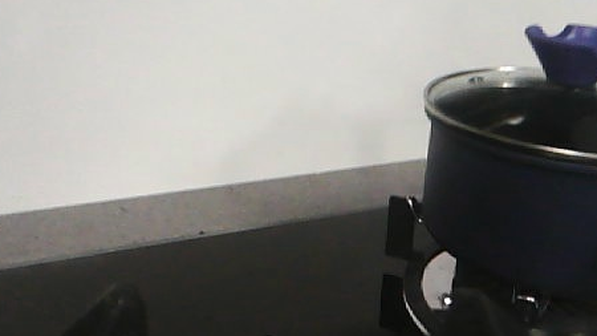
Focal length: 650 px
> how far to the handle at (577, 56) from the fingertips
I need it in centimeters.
29.8cm
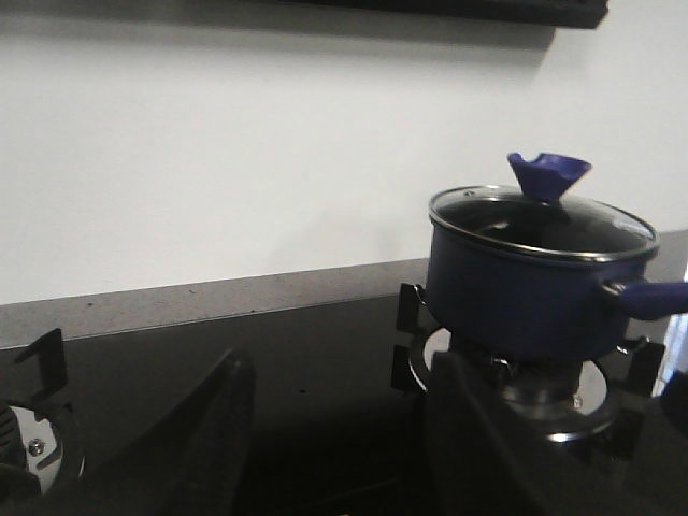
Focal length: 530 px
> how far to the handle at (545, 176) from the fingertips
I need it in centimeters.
30.8cm
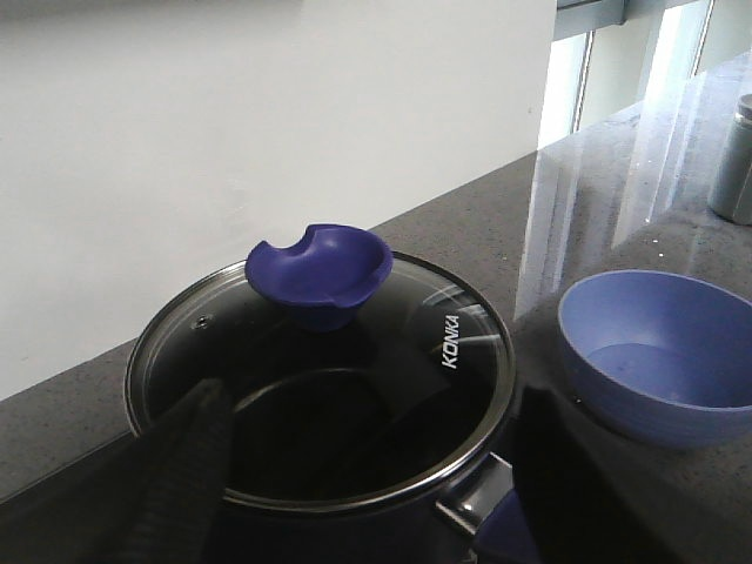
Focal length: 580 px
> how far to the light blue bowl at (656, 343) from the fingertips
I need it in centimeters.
41.3cm
